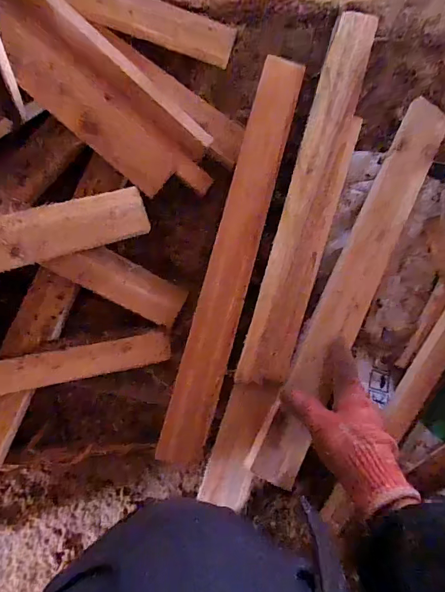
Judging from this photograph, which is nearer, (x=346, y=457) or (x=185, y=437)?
(x=346, y=457)

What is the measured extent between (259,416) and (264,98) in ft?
1.265

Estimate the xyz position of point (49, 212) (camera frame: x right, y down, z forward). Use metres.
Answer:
(-0.184, -0.089, 0.422)

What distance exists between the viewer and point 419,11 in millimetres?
537

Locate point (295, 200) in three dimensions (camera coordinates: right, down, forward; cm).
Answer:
(8.6, -11.3, 46.6)

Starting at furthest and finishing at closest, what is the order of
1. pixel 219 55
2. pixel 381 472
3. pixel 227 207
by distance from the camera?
pixel 219 55
pixel 227 207
pixel 381 472

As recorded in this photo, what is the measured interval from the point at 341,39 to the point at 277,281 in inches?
13.14

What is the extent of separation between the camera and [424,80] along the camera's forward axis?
0.532 metres

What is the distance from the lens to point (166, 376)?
1.556 ft

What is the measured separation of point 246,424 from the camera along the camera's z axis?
1.448ft

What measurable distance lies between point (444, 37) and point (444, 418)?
0.501m

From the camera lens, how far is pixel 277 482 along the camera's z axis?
40.9 cm

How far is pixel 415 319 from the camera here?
48.8 centimetres

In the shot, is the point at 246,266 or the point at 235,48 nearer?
the point at 246,266

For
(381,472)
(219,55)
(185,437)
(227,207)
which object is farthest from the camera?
(219,55)

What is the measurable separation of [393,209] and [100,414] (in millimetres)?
435

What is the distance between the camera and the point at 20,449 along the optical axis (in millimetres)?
478

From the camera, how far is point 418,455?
0.439 meters

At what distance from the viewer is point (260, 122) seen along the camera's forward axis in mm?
490

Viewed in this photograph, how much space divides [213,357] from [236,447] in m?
0.101

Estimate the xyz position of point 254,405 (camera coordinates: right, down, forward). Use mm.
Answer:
(36, 123, 444)

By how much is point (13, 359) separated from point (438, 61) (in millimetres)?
656

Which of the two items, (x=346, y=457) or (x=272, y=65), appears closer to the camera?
(x=346, y=457)
